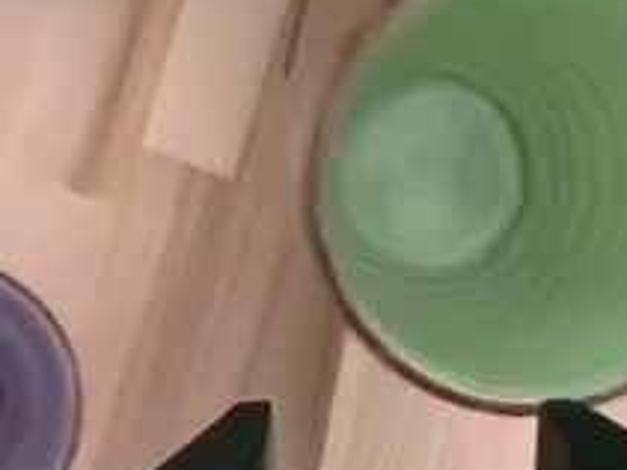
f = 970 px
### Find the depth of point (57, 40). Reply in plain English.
15 in from the camera.

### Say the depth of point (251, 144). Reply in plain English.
It's roughly 16 in from the lens.

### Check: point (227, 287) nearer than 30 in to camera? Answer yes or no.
yes

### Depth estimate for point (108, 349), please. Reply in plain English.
Roughly 15 in.

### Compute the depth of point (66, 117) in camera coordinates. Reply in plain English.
Around 15 in.

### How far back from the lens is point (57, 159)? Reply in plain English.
Point (57, 159) sits about 15 in away.

